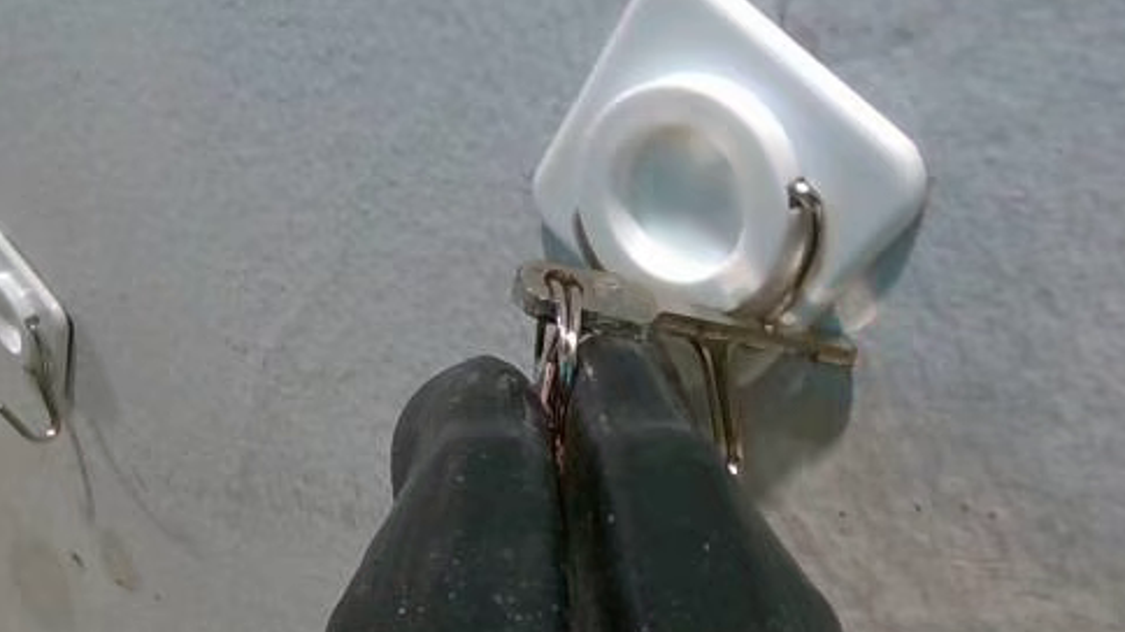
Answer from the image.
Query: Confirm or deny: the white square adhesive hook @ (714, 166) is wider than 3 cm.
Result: yep
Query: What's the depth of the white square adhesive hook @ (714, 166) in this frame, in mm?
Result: about 115 mm
